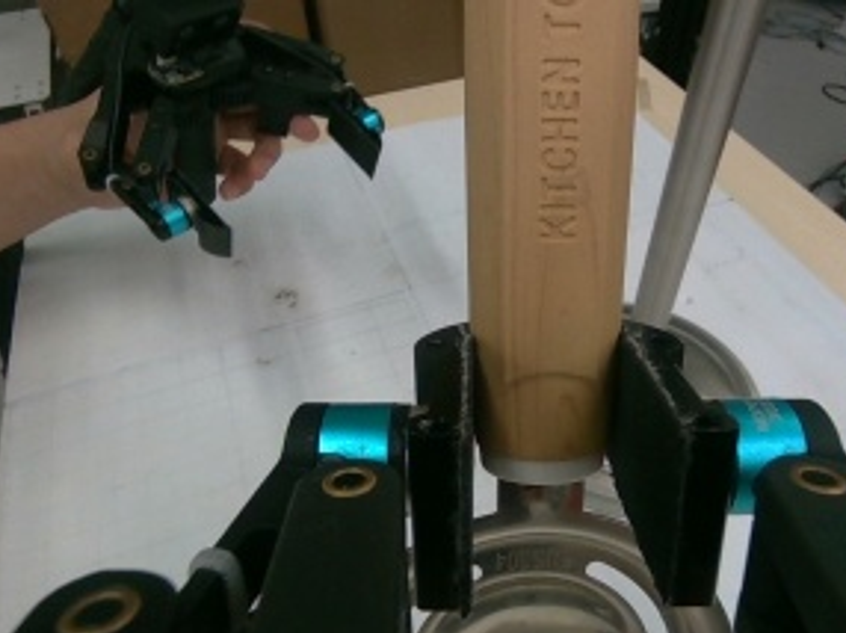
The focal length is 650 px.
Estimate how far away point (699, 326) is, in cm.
39.7
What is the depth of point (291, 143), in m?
0.544
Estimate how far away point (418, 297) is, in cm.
42.1
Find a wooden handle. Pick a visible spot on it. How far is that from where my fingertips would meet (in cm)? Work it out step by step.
Where the fingertips would meet: at (526, 391), depth: about 11.2 cm
Wooden handle: at (551, 48), depth: about 8.4 cm
Ahead = object depth - fingertip depth = 8.4 - 11.2 = -2.8 cm
Right of the fingertips: about 0.1 cm
Down from the fingertips: about -4.7 cm
Total distance = sqrt(ahead^2 + right^2 + down^2) = sqrt((-2.8)^2 + 0.1^2 + (-4.7)^2) = 5.5 cm
